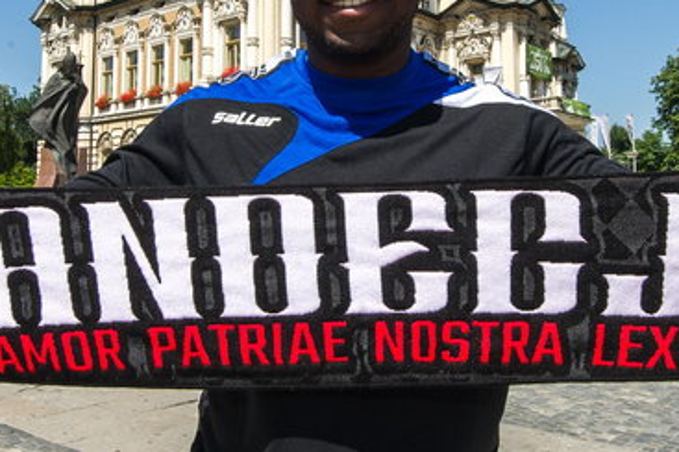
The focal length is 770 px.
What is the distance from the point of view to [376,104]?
5.74 feet

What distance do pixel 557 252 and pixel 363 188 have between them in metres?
0.47

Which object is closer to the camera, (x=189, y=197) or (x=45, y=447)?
(x=189, y=197)

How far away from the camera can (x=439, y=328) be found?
1.74m

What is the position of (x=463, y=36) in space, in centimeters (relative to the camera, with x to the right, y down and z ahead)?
(648, -988, 3908)

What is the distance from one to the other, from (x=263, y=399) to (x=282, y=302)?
23 centimetres

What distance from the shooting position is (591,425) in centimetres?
627

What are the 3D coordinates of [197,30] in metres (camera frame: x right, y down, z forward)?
(-7.01, -9.80, 38.66)

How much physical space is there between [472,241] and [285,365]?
487 millimetres

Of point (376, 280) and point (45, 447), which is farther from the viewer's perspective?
point (45, 447)

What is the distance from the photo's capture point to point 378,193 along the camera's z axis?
66.6 inches

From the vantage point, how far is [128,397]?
7.58 m

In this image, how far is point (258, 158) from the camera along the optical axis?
1780 mm

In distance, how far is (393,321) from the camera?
1.73 m

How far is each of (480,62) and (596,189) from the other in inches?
1518

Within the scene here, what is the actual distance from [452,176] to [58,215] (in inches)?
37.2

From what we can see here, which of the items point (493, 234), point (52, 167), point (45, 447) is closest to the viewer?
point (493, 234)

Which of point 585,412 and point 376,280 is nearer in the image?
point 376,280

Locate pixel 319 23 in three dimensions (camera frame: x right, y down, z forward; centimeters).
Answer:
(-4, -45, 170)

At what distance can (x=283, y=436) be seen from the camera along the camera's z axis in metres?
1.56

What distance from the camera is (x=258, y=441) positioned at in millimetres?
1595

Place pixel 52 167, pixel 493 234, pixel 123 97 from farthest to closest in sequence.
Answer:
1. pixel 123 97
2. pixel 52 167
3. pixel 493 234

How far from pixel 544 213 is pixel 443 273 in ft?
0.88
